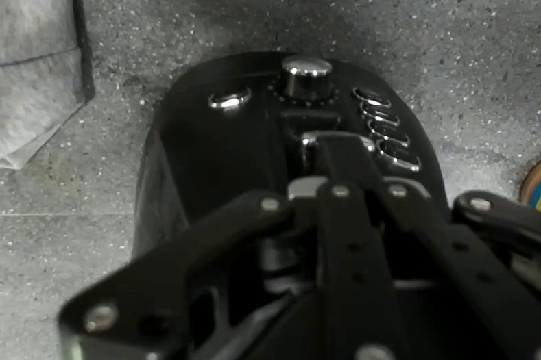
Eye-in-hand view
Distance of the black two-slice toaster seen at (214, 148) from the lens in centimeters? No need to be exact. 21 cm.
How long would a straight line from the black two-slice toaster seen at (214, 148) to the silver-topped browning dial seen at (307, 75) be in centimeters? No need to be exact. 5 cm.
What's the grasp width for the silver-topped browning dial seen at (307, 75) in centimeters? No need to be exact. 2 cm.
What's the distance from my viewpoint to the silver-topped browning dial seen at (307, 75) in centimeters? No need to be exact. 23 cm.
